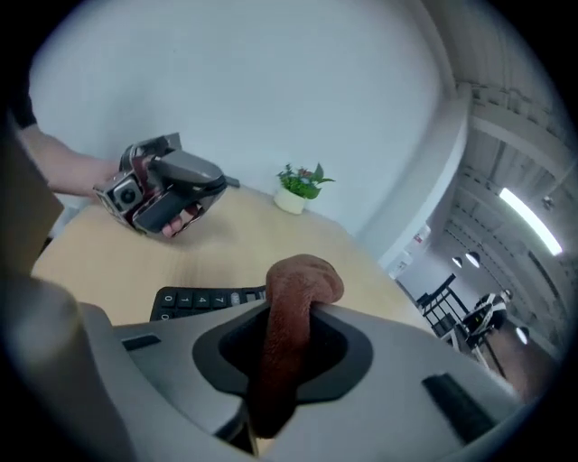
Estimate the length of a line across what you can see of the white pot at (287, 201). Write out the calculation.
Real size ≈ 12.5 cm
Edges: (276, 195), (303, 209)
Size in the image = sqrt((303 - 276)^2 + (209 - 195)^2) = 30 px
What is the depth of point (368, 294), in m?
0.342
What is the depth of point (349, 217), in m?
0.970
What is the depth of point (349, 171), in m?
0.719
